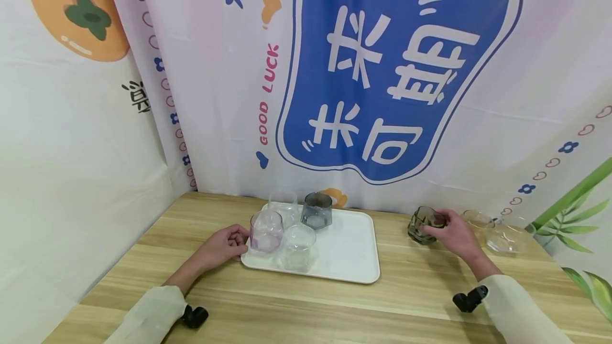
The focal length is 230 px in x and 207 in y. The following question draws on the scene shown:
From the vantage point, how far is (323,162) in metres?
0.586

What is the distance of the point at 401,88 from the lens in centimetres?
42.3

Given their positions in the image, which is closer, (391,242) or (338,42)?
(338,42)

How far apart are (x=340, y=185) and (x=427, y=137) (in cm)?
25.2

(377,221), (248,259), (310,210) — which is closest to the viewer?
(248,259)

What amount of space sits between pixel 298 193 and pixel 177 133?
363 millimetres

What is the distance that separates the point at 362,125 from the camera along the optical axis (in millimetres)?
523

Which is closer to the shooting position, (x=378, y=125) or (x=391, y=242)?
(x=378, y=125)

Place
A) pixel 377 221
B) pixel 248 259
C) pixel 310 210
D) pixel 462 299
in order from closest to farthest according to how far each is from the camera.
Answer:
1. pixel 462 299
2. pixel 248 259
3. pixel 310 210
4. pixel 377 221

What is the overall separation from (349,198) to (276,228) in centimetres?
23.0

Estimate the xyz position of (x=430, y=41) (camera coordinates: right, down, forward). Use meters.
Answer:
(0.188, -0.233, 0.367)

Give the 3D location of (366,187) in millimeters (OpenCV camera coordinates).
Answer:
(148, 46, 640)

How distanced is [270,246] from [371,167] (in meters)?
0.323

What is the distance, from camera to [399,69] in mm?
402

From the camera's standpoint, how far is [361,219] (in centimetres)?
62.7

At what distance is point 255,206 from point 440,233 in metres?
0.477

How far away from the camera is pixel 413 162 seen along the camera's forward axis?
0.576 meters

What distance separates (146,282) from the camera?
1.473 feet

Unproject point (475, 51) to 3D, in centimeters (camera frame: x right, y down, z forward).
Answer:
(29.1, -24.2, 41.2)

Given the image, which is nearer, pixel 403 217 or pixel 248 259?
pixel 248 259

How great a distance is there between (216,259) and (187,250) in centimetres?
11.4

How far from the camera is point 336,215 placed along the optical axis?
632 mm

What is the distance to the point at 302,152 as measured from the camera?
0.567m
